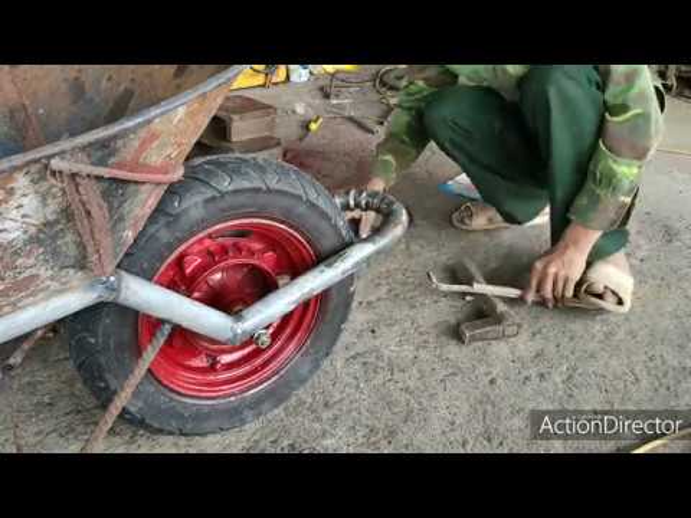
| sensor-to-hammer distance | 1.97 meters |
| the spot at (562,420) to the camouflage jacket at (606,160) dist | 0.45 meters |
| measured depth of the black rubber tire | 1.53 meters |
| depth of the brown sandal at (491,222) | 2.24 meters |
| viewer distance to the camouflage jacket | 1.73 meters |
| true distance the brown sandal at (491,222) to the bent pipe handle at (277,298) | 0.78 meters |
